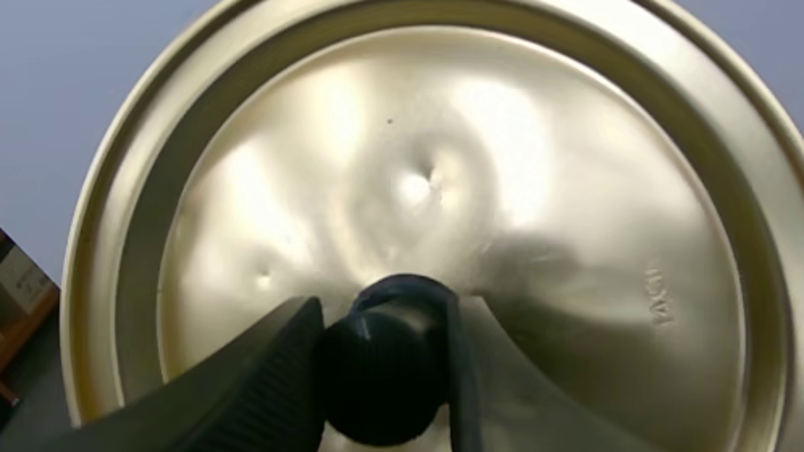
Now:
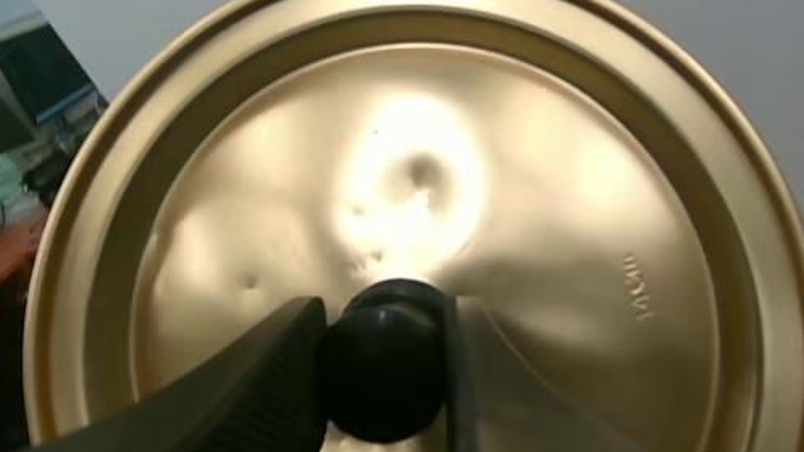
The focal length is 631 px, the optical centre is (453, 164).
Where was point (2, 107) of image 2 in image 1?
out of view
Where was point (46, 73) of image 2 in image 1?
out of view
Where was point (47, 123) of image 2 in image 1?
out of view
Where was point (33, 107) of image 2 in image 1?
out of view
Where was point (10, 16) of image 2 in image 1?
out of view
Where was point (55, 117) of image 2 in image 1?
out of view
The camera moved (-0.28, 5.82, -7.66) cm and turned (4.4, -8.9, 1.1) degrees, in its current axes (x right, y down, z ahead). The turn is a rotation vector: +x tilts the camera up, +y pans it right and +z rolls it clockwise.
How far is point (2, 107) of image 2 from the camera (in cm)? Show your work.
Same point in image 1: out of view, so can't triangulate
Depth by eye ≈ 232.4 cm
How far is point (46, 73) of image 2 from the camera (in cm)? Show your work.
Same point in image 1: out of view, so can't triangulate
Depth by eye ≈ 274.5 cm
